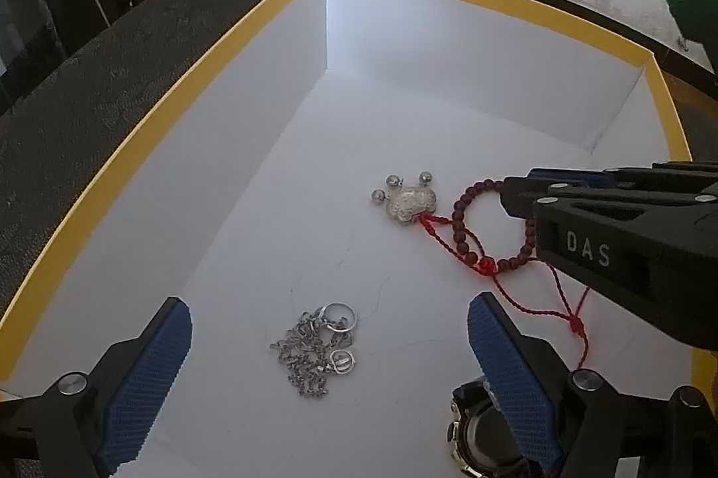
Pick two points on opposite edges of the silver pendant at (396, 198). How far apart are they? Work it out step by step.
Actual span: about 4.1 cm
Opposite edges: (373, 201), (435, 195)
Span in the image = sqrt((435 - 373)^2 + (201 - 195)^2) = 62 px
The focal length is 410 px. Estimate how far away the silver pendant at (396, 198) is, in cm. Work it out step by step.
Depth = focal length * actual span / span in the image = 410 * 4.1 / 62 = 27.1 cm
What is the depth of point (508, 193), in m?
0.179
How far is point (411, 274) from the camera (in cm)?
22.6
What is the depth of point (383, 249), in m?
0.235
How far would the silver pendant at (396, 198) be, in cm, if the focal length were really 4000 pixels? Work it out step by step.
Depth = focal length * actual span / span in the image = 4000 * 4.1 / 62 = 264.5 cm
